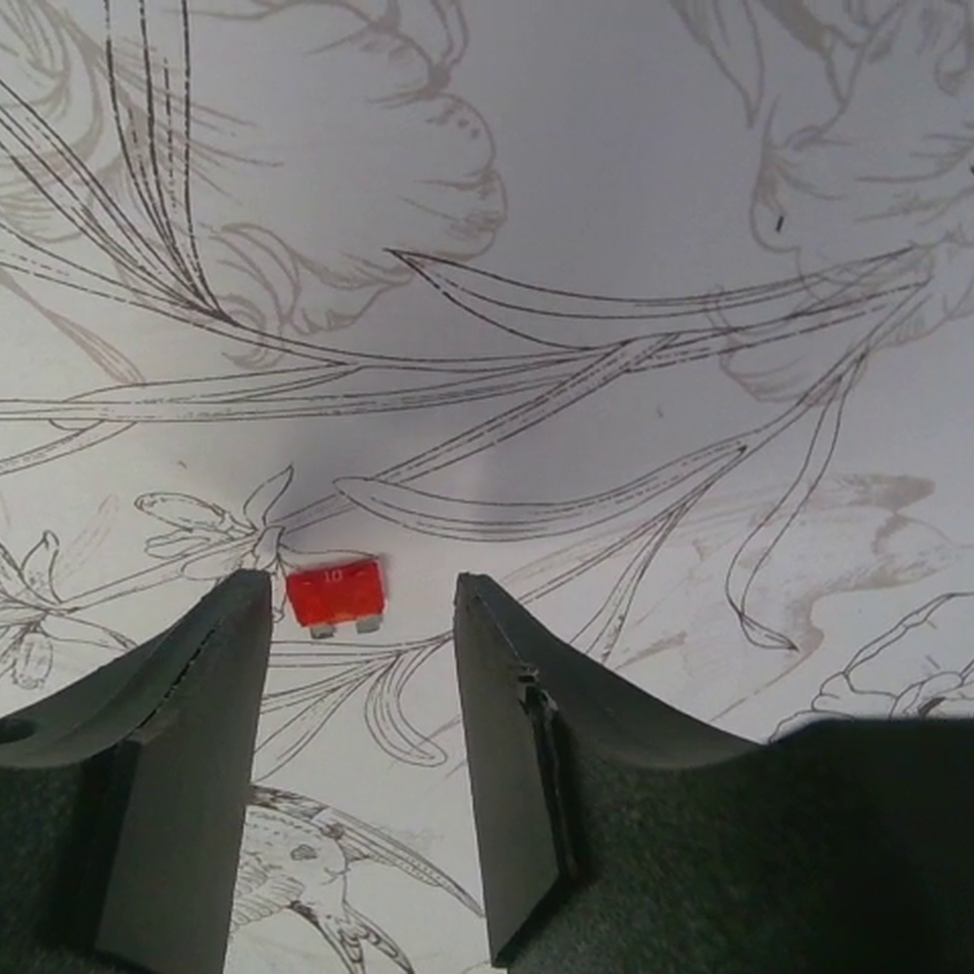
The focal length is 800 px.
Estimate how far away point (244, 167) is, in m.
0.12
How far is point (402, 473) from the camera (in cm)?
15.0
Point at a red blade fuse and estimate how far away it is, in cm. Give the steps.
Location: (329, 597)
Edges: (294, 609), (383, 593)
Size in the image = sqrt((383 - 294)^2 + (609 - 593)^2) = 90 px
Physical size: about 1.9 cm
Distance from the camera = focal length * physical size / size in the image = 800 * 1.9 / 90 = 16.9 cm
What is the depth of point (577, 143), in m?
0.12
